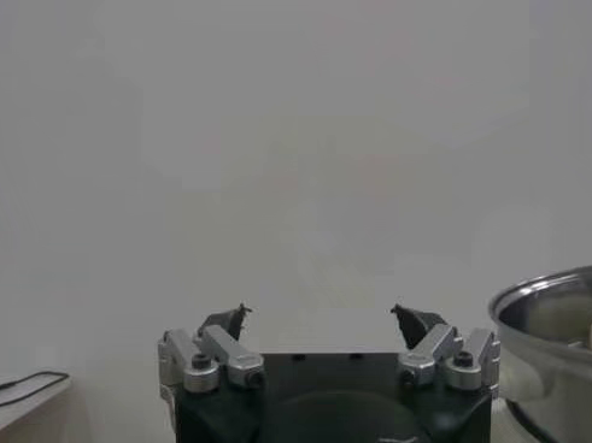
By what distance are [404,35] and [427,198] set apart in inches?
10.00

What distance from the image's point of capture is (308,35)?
24.37 inches

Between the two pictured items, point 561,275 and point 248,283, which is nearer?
point 561,275

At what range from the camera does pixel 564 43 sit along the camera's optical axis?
59.4 cm

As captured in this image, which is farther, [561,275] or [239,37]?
[239,37]

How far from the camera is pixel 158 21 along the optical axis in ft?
2.067

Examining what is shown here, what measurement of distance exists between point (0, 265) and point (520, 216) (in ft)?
2.789

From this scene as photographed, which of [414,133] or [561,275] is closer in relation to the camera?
[561,275]

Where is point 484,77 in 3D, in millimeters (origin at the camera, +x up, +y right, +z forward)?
(221, 289, 604)

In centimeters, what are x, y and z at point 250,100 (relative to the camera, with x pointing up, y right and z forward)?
(19.1, -7.2, 62.9)

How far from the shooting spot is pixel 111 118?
2.107ft

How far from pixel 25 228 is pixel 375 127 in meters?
0.597

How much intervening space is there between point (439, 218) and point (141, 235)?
478 millimetres

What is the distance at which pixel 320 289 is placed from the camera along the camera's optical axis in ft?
2.084

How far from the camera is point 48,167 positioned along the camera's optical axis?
652 mm

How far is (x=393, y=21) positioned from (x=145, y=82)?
40.3 cm

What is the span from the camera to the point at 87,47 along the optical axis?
0.638 metres

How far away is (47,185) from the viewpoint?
65.3 centimetres

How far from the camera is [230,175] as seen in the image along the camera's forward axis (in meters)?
0.636

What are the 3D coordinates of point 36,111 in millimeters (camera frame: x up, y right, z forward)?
(180, -424, 648)

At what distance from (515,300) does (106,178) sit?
604mm
